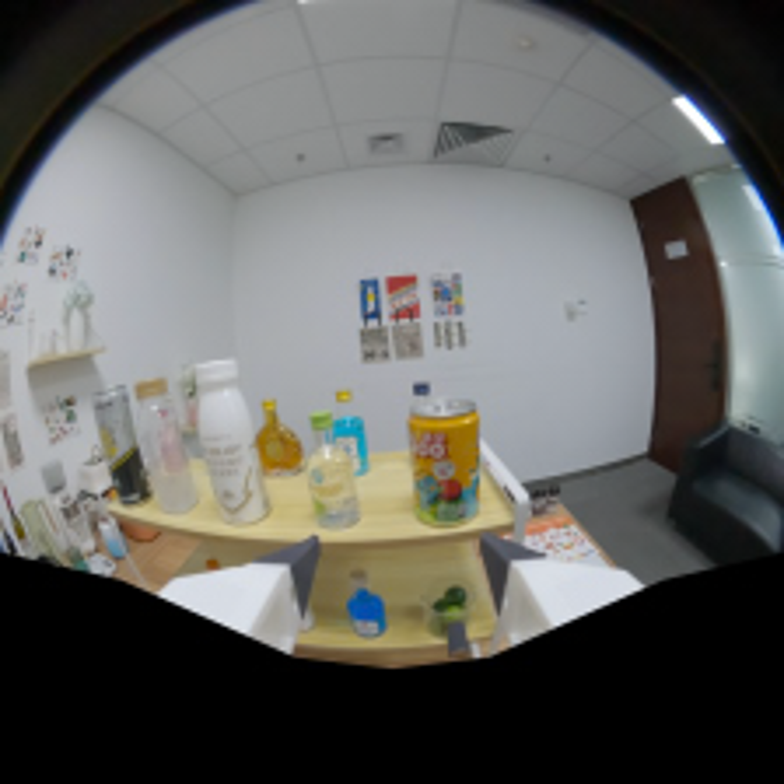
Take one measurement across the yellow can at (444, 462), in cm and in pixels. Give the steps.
Physical size ≈ 4.7 cm
Edge pixels: (414, 462), (477, 462)
Size in pixels = 477 - 414 = 63 px
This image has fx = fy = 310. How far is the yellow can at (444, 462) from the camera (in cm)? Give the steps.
Distance from the camera = focal length · physical size / size in pixels = 310 · 4.7 / 63 = 23.1 cm
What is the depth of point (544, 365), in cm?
203.8
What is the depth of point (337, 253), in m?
1.914
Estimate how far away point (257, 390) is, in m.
2.068
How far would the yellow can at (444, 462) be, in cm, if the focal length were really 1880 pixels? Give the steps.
Distance from the camera = focal length · physical size / size in pixels = 1880 · 4.7 / 63 = 140.3 cm
